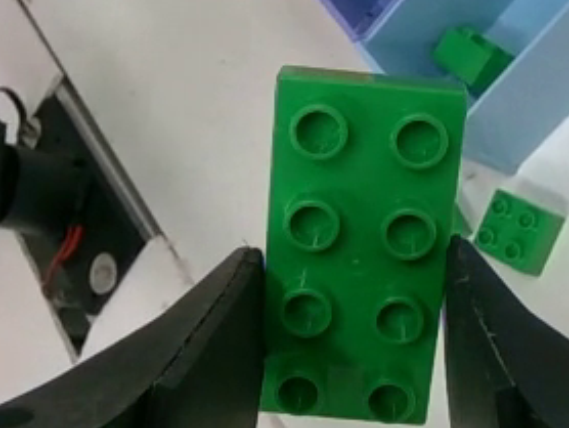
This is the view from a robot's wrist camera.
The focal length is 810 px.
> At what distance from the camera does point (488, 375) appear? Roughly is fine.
3 inches
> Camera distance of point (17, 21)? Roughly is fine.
30 inches
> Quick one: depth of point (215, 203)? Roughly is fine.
22 inches
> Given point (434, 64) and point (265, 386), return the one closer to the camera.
Point (265, 386)
